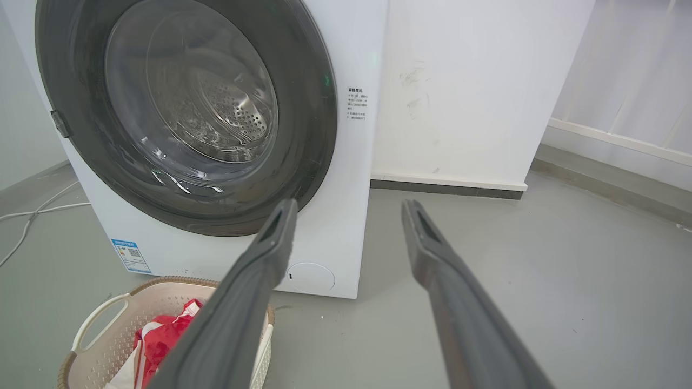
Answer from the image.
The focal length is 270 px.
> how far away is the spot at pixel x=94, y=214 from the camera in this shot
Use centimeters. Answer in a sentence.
The estimated depth of the spot at pixel x=94, y=214 from the camera is 94.7 centimeters.
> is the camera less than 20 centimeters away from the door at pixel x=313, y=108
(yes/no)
No.
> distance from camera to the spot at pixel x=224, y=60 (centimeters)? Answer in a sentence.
The range from the camera to the spot at pixel x=224, y=60 is 43.7 centimeters.
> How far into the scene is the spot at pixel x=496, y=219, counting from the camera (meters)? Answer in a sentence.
The distance from the camera to the spot at pixel x=496, y=219 is 1.011 meters.
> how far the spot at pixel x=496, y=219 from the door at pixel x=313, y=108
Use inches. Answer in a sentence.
The distance from the spot at pixel x=496, y=219 to the door at pixel x=313, y=108 is 36.0 inches.
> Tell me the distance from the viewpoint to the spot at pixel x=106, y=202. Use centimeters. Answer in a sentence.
In camera coordinates, the spot at pixel x=106, y=202 has a depth of 56.8 centimeters.
